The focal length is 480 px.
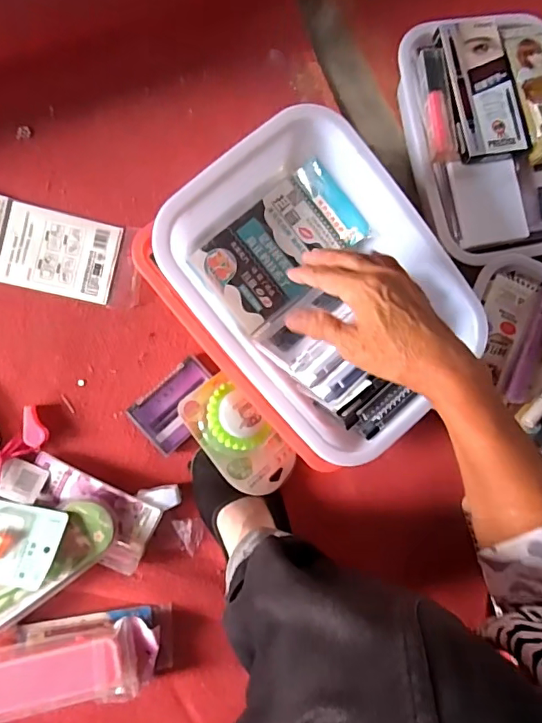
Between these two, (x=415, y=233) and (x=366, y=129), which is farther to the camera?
(x=366, y=129)

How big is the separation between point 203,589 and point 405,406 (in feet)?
1.05

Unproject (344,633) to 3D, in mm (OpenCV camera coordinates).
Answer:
(34, 125, 222)

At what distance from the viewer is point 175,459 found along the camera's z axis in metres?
0.57

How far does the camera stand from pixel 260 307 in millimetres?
483

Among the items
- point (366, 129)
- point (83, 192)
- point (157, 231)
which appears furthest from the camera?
point (366, 129)

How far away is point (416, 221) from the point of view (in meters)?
0.45

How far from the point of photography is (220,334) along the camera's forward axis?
43.9 cm

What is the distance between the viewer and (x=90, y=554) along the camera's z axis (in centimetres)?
50.7

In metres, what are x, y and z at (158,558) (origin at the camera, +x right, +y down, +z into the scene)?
(-0.128, 0.223, 0.549)

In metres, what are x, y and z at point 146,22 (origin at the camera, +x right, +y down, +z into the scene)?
(-0.143, -0.388, 0.553)

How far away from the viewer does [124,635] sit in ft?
1.68

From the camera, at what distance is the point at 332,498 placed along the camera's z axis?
59.9 cm

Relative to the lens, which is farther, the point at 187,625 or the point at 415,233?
the point at 187,625

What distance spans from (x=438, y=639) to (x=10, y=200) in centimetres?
58.4

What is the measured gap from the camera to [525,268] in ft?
1.85

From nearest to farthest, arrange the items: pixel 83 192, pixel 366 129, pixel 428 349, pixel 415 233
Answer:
pixel 428 349 < pixel 415 233 < pixel 83 192 < pixel 366 129

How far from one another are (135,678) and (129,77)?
0.68 metres

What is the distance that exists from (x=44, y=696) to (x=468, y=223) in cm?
68.5

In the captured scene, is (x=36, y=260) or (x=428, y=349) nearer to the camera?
(x=428, y=349)

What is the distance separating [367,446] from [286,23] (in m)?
0.53

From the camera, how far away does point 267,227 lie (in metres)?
0.48
